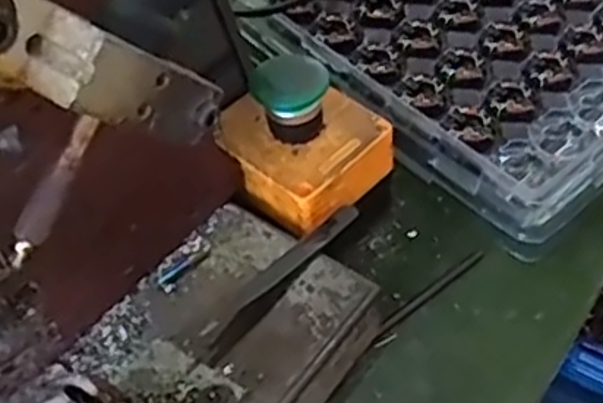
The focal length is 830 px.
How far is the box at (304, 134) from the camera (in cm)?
43.4
